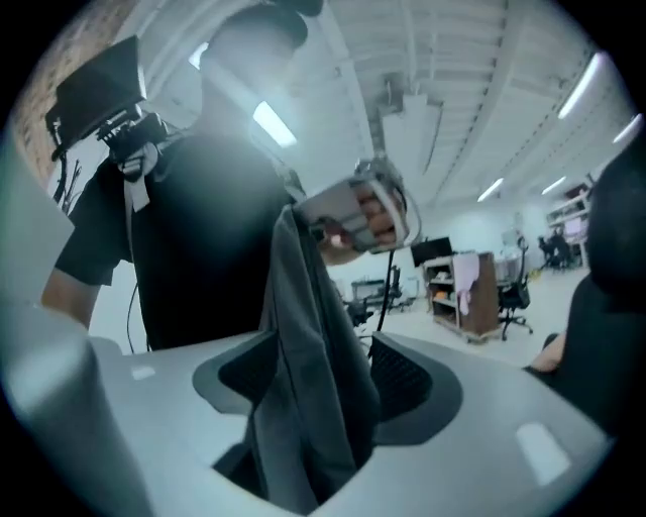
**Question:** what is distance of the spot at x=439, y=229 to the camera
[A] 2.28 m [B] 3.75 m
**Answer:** B

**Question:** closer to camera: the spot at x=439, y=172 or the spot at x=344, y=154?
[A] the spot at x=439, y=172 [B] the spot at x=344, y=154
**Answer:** B

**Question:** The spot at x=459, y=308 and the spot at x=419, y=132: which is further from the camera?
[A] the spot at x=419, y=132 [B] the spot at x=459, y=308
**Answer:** B

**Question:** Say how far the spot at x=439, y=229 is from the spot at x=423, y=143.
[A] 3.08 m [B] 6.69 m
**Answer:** A

